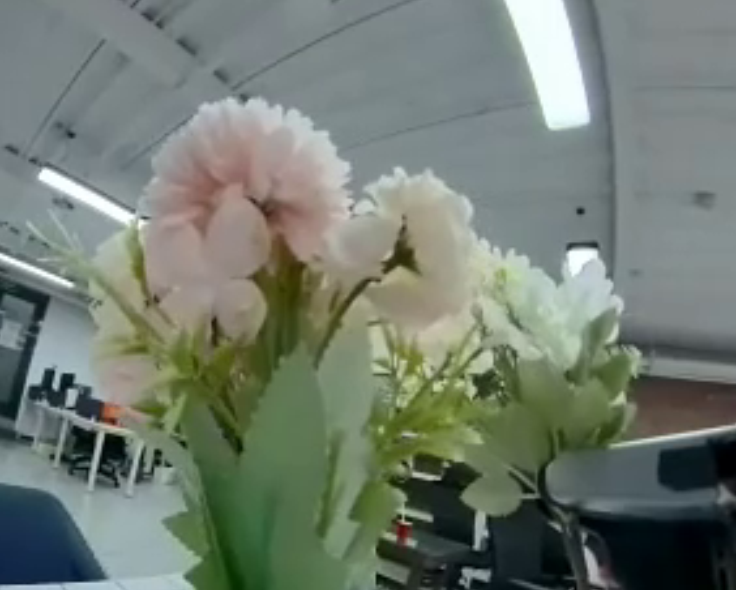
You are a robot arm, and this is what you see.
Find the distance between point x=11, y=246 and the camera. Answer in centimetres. Roughly 368.1 centimetres.
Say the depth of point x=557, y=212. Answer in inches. That's 111.1 inches.
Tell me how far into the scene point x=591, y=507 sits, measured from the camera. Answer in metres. 0.158 metres, roughly.
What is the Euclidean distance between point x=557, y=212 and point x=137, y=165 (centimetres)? approx 310.6 centimetres
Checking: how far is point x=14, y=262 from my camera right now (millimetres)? Looks like 3662 millimetres.
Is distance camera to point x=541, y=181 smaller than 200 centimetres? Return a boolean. False
